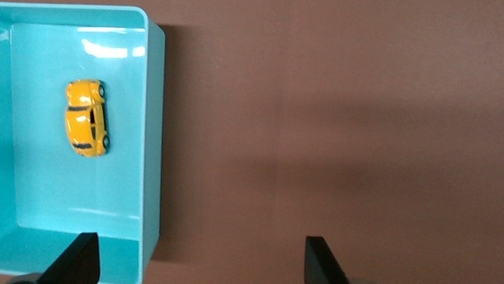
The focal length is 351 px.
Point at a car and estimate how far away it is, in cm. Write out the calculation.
Position in the image: (88, 118)
Opposite edges: (81, 81), (89, 157)
Span in the image = sqrt((89 - 81)^2 + (157 - 81)^2) = 76 px
Physical span ≈ 10.1 cm
Distance = focal length * physical span / span in the image = 351 * 10.1 / 76 = 46.6 cm
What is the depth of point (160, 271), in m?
0.511
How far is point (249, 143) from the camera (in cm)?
47.0
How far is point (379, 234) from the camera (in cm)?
46.9
